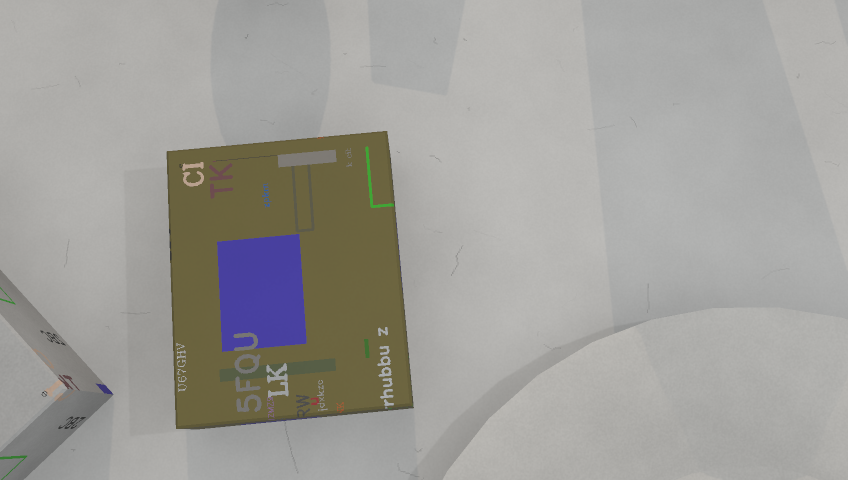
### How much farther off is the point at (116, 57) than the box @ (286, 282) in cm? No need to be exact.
5 cm

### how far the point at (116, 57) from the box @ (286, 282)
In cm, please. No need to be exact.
12 cm

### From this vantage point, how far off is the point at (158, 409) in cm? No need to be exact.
29 cm

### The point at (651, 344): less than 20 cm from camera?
no

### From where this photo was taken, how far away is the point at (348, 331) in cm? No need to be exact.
27 cm

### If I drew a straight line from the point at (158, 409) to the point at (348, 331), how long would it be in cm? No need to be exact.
7 cm

